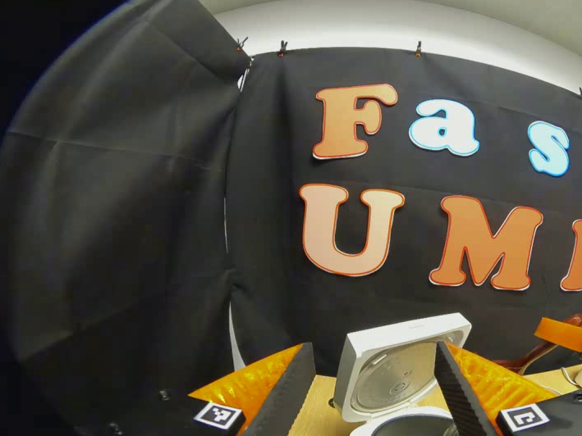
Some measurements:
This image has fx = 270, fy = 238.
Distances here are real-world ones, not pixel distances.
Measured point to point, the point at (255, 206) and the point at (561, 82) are 148.0 cm apart.
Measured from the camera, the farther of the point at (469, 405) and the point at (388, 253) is the point at (388, 253).
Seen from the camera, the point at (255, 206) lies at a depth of 86.7 cm.
